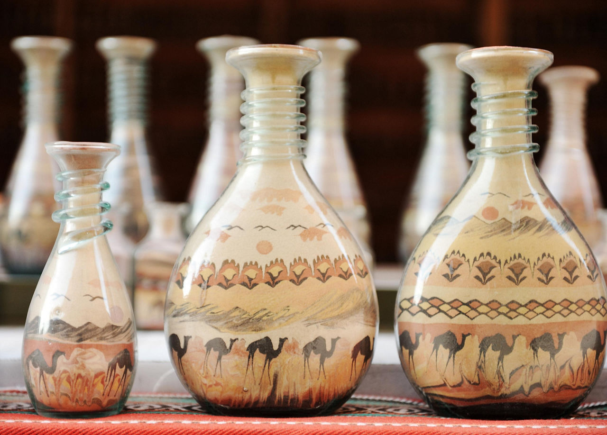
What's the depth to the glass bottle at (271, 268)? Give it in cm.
51.4 cm or so.
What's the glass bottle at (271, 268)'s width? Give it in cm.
The glass bottle at (271, 268): about 8.9 cm.
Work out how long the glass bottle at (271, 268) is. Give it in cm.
around 17.0 cm
